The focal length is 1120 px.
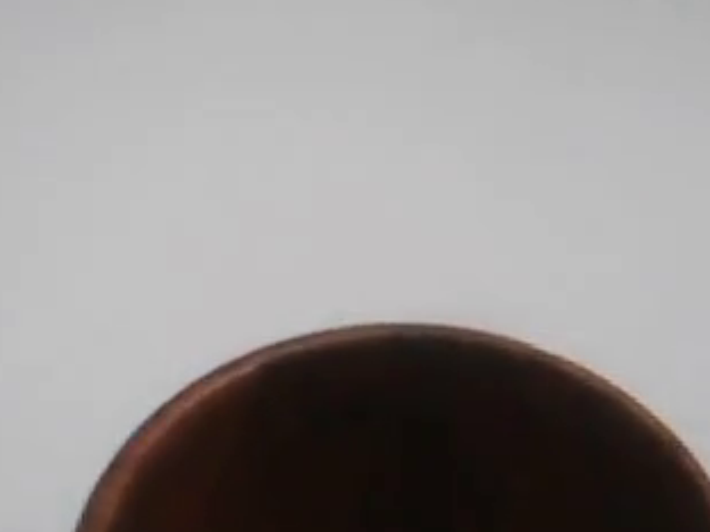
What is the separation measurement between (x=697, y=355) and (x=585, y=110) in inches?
4.51

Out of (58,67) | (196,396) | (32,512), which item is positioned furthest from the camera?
(58,67)

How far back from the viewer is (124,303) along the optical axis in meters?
0.27

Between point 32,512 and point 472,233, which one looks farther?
point 472,233

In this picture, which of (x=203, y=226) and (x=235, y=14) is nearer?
(x=203, y=226)

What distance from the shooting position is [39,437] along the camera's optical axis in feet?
0.78

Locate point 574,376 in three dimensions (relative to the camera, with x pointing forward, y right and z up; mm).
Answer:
(131, 26, -13)

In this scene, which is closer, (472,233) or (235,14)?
(472,233)

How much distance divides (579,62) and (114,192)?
0.16m

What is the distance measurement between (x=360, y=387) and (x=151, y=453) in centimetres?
3.0

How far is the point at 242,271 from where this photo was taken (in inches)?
11.13

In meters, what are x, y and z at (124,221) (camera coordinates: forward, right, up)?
(0.301, -0.062, 0.012)

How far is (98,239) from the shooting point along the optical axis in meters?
0.29

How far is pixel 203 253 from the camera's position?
11.37 inches

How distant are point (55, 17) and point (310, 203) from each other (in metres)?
0.15

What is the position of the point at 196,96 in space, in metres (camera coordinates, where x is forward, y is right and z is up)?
(0.356, -0.050, 0.054)

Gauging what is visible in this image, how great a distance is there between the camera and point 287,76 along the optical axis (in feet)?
1.20

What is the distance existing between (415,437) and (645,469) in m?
0.03

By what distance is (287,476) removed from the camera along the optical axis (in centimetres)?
14.3

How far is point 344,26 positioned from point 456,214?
0.403ft

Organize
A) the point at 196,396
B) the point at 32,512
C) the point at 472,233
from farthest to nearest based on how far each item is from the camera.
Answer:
the point at 472,233
the point at 32,512
the point at 196,396

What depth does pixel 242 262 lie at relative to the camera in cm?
28.6

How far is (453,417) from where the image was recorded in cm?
14.2
